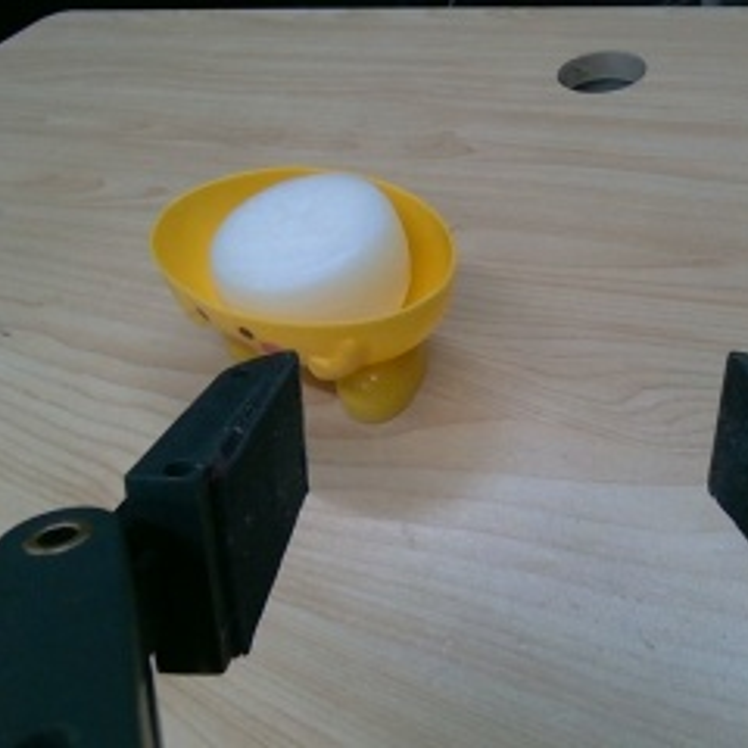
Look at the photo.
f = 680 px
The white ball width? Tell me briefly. The white ball: about 6.4 cm.
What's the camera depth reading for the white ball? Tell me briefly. Somewhere near 21.6 cm.
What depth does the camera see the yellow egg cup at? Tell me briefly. Roughly 21.1 cm from the viewpoint.
